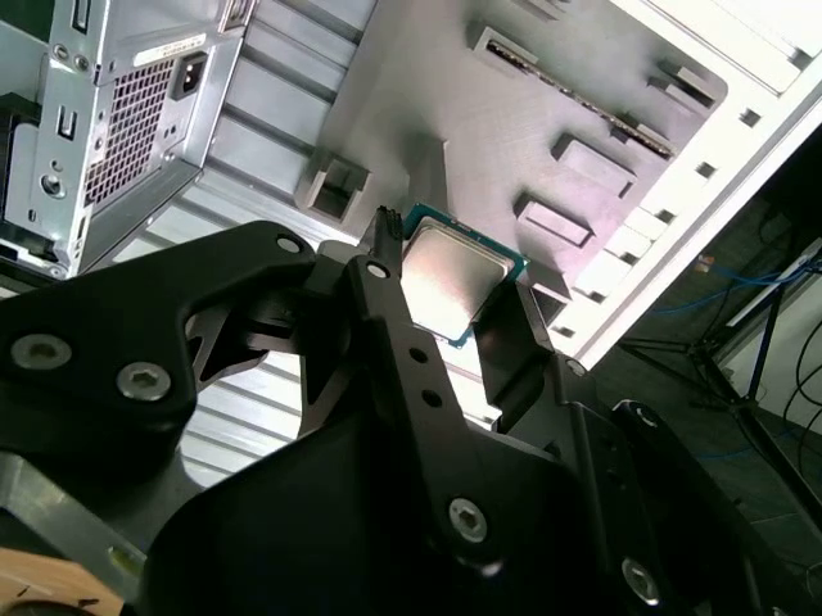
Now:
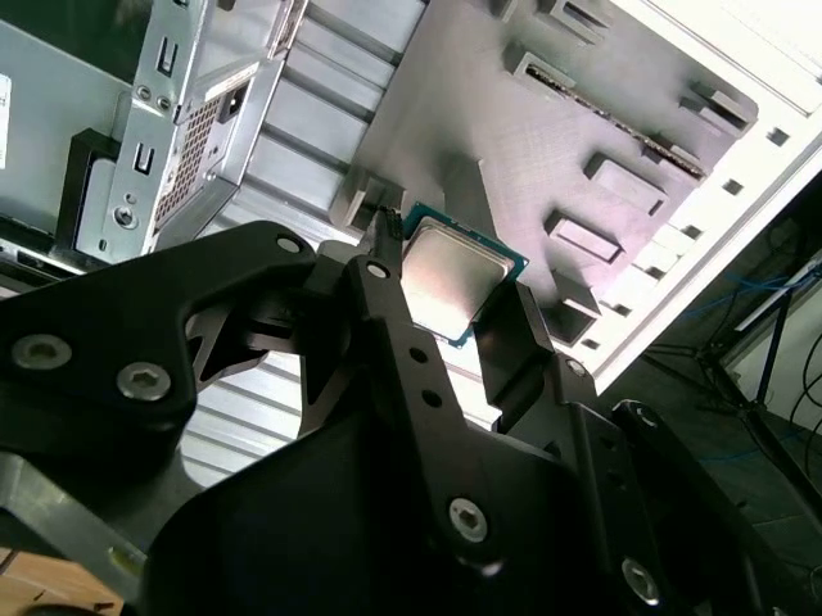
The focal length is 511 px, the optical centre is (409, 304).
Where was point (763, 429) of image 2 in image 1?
[755, 425]
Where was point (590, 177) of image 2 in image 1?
[557, 158]
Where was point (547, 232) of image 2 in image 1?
[516, 216]
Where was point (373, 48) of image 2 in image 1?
[333, 25]
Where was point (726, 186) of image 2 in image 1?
[699, 169]
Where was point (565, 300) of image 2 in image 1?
[534, 285]
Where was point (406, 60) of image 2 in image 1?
[367, 38]
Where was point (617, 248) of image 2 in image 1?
[587, 232]
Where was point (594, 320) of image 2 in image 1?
[564, 305]
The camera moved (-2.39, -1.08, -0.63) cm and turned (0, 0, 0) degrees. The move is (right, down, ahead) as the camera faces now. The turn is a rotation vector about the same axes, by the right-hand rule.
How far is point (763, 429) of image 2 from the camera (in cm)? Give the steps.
Match in image 1: (755, 425)
Lens distortion: small
Without the rotation = (755, 425) rotated by (0, 0, 0) degrees = (755, 425)
Shift in x = 755 − 763 = -8 px, too small to triangulate
Depth by eye ≈ 110.0 cm
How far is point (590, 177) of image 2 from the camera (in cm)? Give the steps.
Match in image 1: (557, 158)
Lens distortion: small
Without the rotation = (557, 158) rotated by (0, 0, 0) degrees = (557, 158)
Shift in x = 557 − 590 = -33 px
Pixels from centre = 557 − 409 = 148 px
Depth = (focal length × move right − pixels from centre × move ahead) / shift = (511 × (-2.39) − 148 × (-0.63)) / (-33) = (-1221.29 − (-93.24)) / (-33) = -1128.05 / (-33) = 34.2 cm
